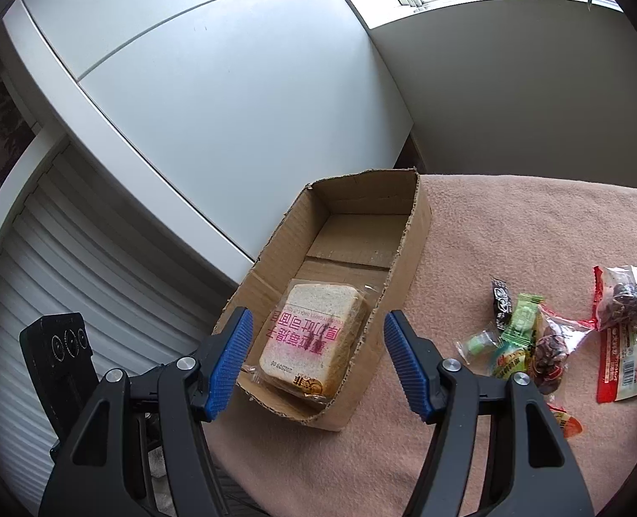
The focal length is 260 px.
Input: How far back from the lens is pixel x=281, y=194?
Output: Roughly 37.7 cm.
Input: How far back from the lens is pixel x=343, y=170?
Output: Roughly 46.9 cm.
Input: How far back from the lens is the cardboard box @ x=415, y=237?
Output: Roughly 22.9 cm.
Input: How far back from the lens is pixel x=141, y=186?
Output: Roughly 22.6 cm.
